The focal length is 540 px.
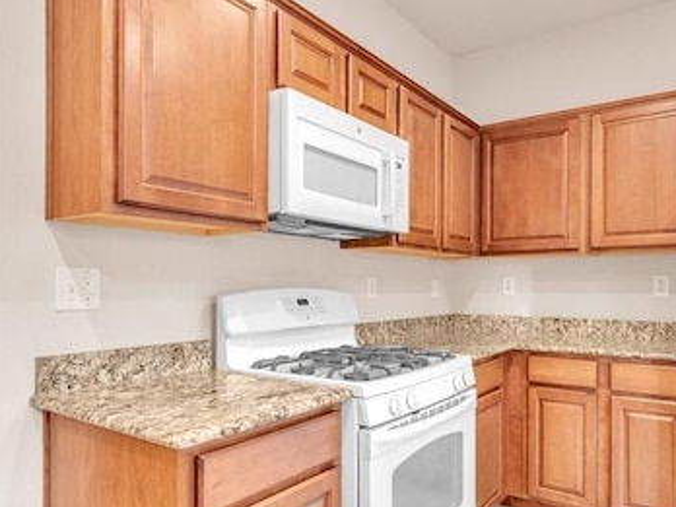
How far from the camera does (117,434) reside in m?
1.28

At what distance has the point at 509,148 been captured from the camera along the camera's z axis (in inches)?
122

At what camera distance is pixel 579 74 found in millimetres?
3223

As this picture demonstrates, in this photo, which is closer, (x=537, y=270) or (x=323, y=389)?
(x=323, y=389)

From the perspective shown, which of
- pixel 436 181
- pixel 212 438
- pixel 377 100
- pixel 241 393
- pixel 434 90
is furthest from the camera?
pixel 434 90

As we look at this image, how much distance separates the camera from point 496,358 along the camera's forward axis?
103 inches

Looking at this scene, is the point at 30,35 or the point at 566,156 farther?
the point at 566,156

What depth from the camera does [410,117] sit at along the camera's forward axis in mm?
2584

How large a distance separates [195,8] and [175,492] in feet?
4.18

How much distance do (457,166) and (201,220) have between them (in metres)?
1.78

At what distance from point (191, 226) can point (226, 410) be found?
65 centimetres

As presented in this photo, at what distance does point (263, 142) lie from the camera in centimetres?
177

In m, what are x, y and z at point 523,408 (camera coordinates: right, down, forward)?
(0.97, 0.82, 2.72)

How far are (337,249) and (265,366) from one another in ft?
2.84

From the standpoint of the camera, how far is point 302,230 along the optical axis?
217cm

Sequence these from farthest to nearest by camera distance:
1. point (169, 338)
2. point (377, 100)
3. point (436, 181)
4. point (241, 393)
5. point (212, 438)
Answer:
point (436, 181), point (377, 100), point (169, 338), point (241, 393), point (212, 438)

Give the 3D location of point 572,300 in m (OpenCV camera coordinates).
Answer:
(1.40, 0.28, 3.13)

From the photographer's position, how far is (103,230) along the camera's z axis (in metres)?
1.68

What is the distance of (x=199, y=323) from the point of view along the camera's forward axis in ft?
6.38

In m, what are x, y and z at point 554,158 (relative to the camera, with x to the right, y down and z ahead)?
(1.20, -0.52, 2.94)

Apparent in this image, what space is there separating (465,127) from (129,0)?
6.78ft

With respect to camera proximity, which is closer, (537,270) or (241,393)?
(241,393)

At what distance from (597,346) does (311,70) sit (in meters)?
2.10
